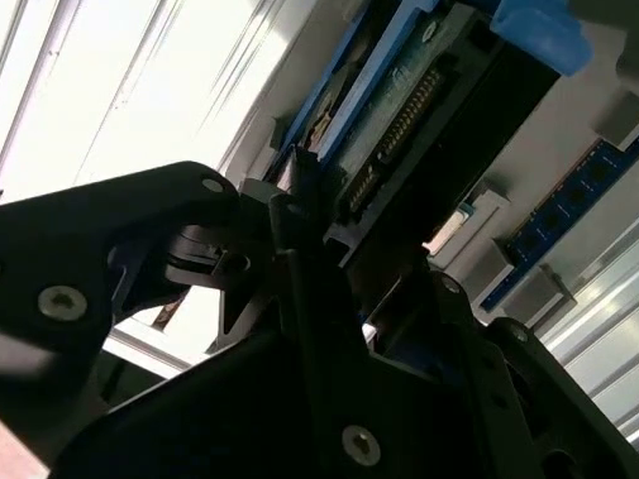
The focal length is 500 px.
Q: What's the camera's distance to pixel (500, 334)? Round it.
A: 12 centimetres
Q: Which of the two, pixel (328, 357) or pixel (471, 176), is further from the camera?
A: Pixel (471, 176)
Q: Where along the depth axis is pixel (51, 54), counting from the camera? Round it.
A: 24 centimetres
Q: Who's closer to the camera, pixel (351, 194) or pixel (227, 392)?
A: Pixel (227, 392)
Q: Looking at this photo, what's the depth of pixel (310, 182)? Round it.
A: 15 centimetres
